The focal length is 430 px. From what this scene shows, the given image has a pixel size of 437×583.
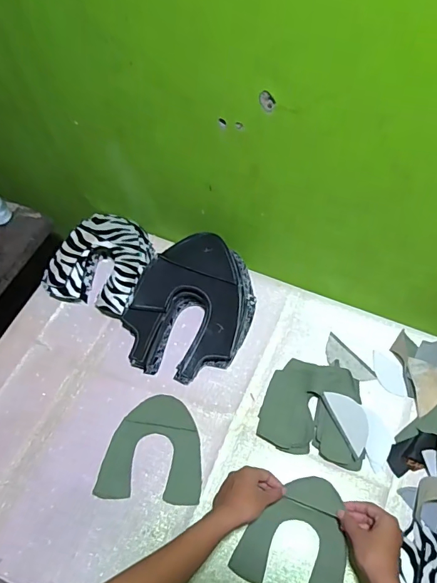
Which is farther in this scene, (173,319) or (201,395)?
(173,319)

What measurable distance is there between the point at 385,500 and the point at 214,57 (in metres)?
0.625

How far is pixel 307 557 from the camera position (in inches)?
21.91

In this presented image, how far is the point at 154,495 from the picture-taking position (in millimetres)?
626

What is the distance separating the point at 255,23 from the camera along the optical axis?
49.4 cm

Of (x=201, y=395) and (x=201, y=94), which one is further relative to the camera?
(x=201, y=395)

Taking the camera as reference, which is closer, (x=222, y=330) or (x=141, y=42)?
(x=141, y=42)

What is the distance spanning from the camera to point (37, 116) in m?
0.807

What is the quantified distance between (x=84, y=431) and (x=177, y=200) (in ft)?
1.367

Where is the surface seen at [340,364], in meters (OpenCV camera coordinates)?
(0.207, 0.125, 0.710)

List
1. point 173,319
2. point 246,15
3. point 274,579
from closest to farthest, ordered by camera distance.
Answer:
point 246,15
point 274,579
point 173,319

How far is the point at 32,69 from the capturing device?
28.26 inches

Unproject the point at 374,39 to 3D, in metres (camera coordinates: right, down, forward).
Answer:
(0.151, -0.236, 0.445)

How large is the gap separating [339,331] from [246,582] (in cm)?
42.4

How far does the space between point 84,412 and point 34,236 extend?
0.413 metres

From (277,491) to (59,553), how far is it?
32.6cm

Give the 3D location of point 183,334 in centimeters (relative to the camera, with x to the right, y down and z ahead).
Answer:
(-6.0, 7.9, 77.5)

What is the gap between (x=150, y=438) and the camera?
67.5 cm

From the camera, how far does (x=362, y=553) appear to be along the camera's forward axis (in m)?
0.470

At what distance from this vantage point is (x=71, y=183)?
0.904 metres

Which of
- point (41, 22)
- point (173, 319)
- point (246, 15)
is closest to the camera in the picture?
point (246, 15)

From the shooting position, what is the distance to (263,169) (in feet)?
2.087

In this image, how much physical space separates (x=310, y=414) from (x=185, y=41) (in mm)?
517
